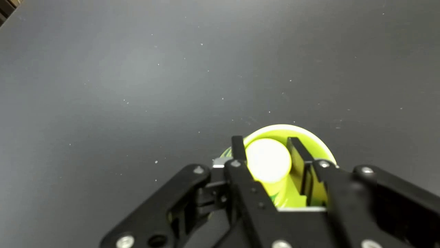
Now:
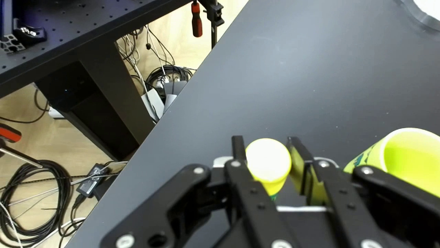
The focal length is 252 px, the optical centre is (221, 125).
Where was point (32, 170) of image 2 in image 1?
out of view
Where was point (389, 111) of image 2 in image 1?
[292, 78]
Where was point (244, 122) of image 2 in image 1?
[92, 89]
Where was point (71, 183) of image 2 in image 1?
out of view
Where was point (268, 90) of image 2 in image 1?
[136, 41]
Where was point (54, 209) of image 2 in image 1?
out of view
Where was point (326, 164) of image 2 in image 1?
on the gripper
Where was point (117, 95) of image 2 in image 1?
out of view
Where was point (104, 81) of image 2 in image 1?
out of view
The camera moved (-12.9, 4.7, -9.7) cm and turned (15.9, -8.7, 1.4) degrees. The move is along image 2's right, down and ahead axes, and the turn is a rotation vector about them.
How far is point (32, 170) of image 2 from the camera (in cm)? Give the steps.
In image 1: out of view, so can't triangulate
Estimated depth: about 109.9 cm
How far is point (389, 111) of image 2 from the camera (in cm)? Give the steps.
In image 1: (292, 78)
Lens distortion: small
With the camera's turn undone = (292, 78) rotated by (-15.9, 8.7, -1.4) degrees = (334, 146)
Shift in x = 334 - 389 = -55 px
Pixels from centre = 334 - 221 = 113 px
Depth = (focal length * move right - pixels from centre * move ahead) / shift = (252 * (-12.9) - 113 * (-9.7)) / (-55) = (-3250.8 - (-1096.1)) / (-55) = -2154.7 / (-55) = 39.2 cm
